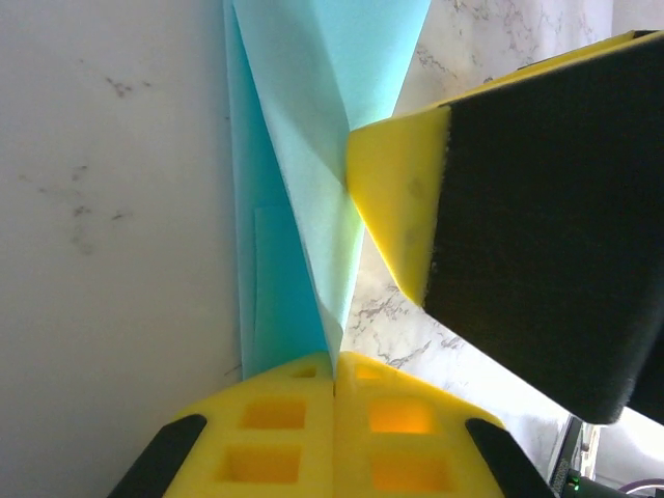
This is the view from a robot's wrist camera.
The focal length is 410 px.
The lateral offset of the paper at column 301, row 176 from the gripper fingertips is 0.007m to the left.
In the gripper's forward direction, the gap from the tips to the paper at column 301, row 176 measures 0.013m.
In the end effector frame, the vertical misalignment between the approach axis and the paper at column 301, row 176 is 0.044m up.
